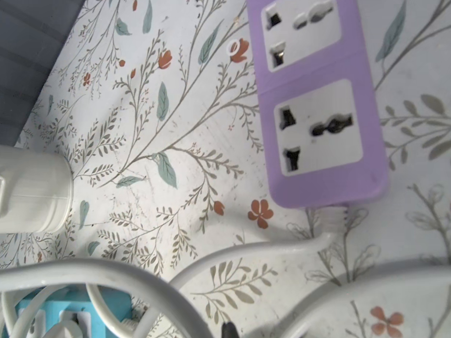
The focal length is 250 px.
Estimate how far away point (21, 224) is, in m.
0.253
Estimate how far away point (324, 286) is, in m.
0.132
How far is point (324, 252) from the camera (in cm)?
13.2
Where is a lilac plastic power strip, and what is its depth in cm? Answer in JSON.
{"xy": [311, 74], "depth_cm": 11.2}
